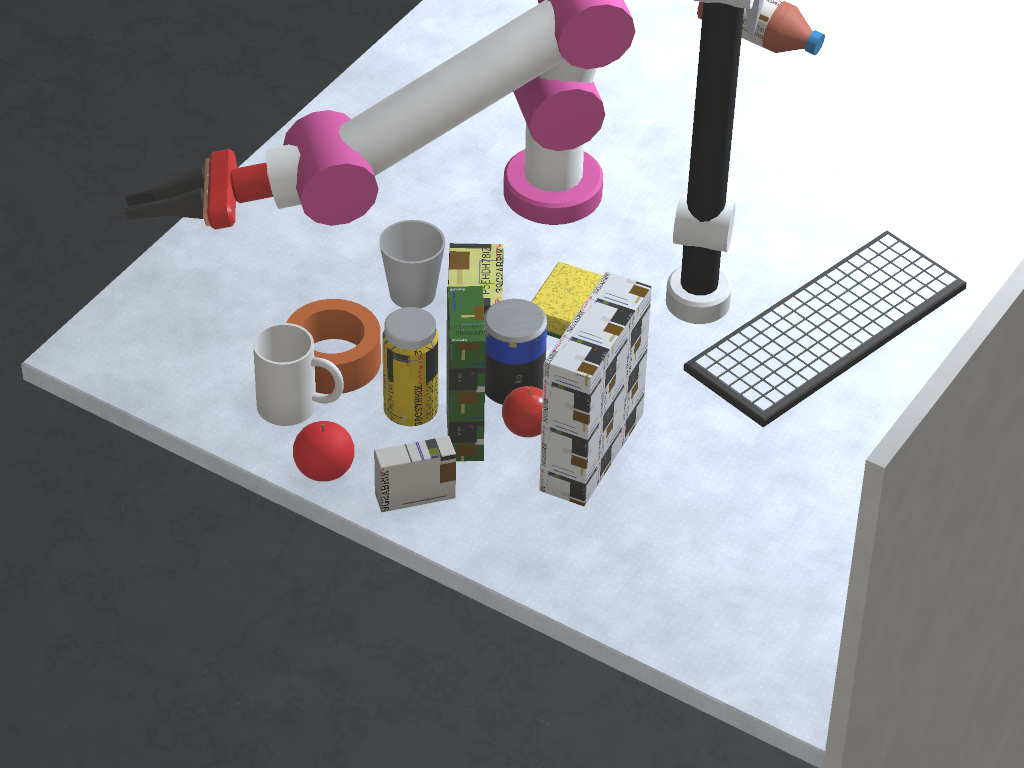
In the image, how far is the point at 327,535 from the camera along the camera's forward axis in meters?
4.464

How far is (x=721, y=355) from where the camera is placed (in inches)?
142.56

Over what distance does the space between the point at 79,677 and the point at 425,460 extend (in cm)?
103.9

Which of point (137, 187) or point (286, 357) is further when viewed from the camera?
point (137, 187)

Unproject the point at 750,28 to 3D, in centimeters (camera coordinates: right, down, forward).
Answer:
(30.6, -45.6, 393.9)

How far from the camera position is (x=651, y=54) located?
4061mm

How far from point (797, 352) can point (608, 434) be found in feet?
0.979

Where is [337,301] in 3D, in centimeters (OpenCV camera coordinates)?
(-20.6, -9.8, 363.1)

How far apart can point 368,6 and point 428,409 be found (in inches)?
77.75

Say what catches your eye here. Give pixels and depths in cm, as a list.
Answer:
- keyboard [824, 328]: 365.8 cm

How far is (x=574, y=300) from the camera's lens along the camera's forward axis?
366.3 cm

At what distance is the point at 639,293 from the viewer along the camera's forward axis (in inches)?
134.70

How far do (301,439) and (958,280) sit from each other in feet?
2.781

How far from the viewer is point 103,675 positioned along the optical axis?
13.991 ft

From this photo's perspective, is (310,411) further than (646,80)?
No

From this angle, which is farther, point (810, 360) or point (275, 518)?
point (275, 518)

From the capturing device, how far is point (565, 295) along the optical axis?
366.9 cm

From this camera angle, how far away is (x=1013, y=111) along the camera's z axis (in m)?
3.988
